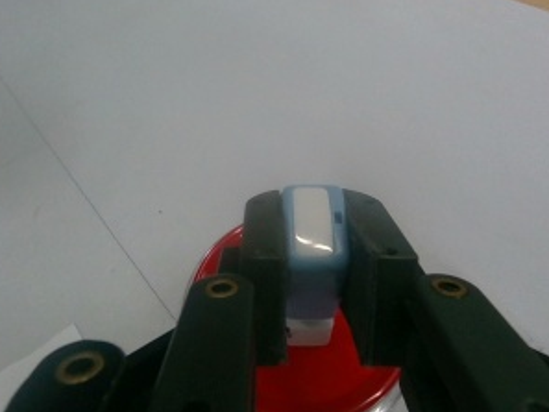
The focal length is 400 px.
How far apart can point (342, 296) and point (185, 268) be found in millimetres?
86

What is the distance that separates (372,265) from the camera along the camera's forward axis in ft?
0.242

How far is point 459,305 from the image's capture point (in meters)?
0.065

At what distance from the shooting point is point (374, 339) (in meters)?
0.077

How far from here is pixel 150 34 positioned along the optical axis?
272 millimetres

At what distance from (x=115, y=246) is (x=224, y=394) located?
5.31 inches

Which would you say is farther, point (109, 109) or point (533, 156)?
point (109, 109)

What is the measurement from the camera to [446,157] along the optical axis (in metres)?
0.189

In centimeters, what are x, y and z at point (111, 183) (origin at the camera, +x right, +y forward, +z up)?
(-7.7, 19.1, 1.1)

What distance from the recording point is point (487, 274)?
0.498 ft

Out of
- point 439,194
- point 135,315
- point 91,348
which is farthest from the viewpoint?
point 439,194

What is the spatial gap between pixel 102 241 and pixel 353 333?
0.412 ft

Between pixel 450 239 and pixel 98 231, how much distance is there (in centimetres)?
14.8

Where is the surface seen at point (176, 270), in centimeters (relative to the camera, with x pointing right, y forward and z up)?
(-3.9, 16.0, -2.6)

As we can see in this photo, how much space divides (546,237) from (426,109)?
8.6 cm

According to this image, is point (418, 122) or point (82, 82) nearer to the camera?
point (418, 122)

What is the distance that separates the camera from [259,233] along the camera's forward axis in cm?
8.3

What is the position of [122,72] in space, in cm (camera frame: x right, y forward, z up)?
(-9.3, 24.6, 8.2)

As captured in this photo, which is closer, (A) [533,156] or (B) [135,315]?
(B) [135,315]

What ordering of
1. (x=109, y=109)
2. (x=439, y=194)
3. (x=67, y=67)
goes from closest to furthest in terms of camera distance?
(x=439, y=194) → (x=109, y=109) → (x=67, y=67)

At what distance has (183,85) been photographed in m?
0.235

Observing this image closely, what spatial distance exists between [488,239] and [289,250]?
111 millimetres

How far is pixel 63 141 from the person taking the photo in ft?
0.691
